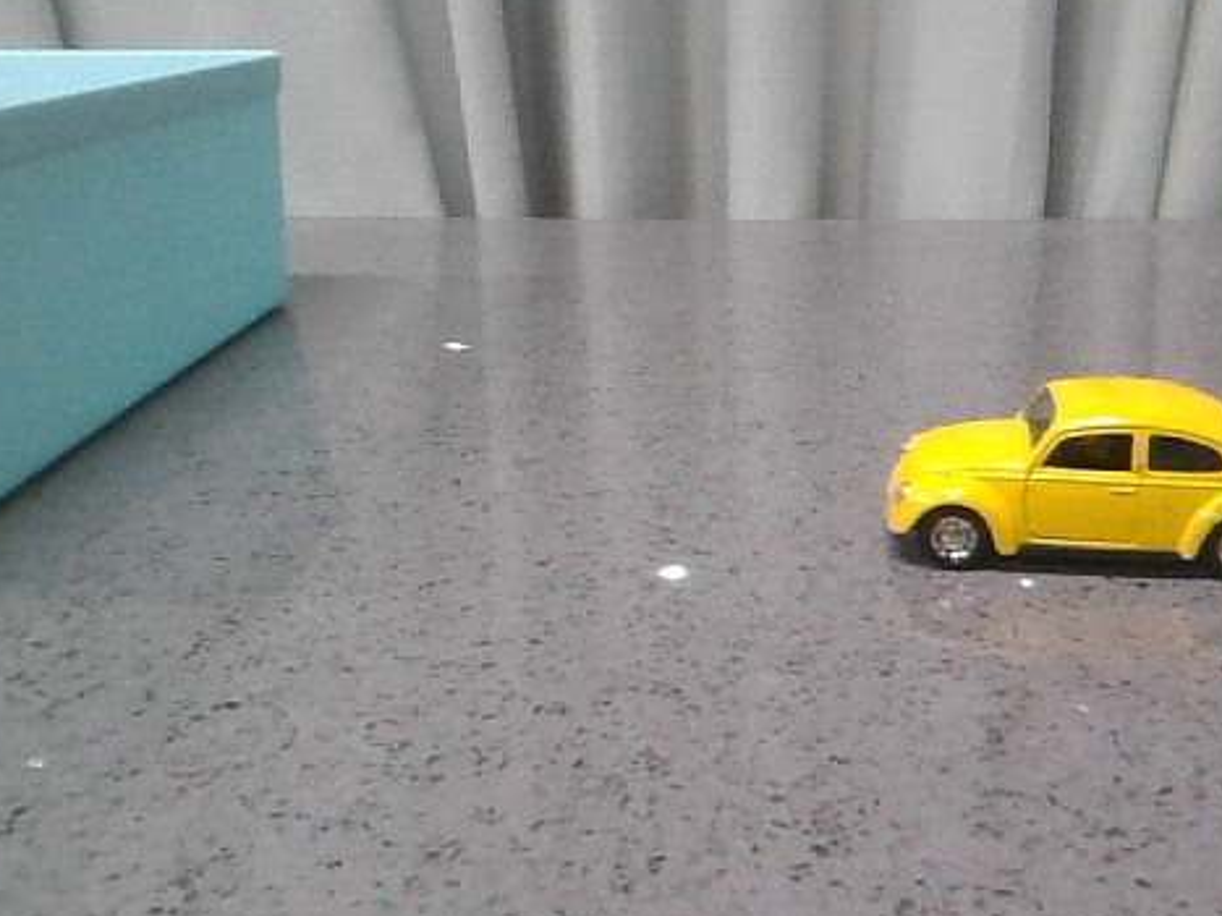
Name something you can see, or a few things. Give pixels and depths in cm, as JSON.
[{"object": "yellow toy beetle car", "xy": [1165, 467], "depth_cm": 30.4}, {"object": "white pleated curtain", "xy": [433, 71], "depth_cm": 79.1}]
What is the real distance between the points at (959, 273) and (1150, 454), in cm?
48.3
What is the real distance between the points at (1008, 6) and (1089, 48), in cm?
7.1
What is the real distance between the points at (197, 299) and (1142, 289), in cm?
52.4
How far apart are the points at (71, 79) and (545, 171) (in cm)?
34.2
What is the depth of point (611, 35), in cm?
73.2
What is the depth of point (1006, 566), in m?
0.312
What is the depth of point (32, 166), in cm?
35.0
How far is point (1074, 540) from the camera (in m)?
0.309
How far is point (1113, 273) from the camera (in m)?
0.760
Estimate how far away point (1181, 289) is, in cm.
76.7
